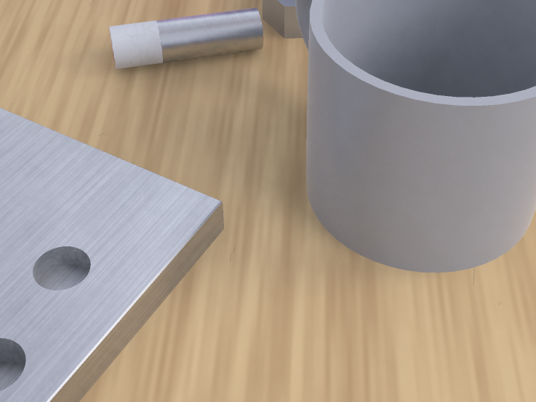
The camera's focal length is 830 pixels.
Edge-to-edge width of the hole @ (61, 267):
1.8 centimeters
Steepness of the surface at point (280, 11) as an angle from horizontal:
90 deg
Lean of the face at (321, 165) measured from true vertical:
1 deg
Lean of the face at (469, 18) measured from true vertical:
1 deg
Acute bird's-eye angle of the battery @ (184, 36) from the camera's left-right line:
13 deg
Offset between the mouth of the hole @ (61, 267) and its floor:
0.9 centimeters
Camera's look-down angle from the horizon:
46 deg
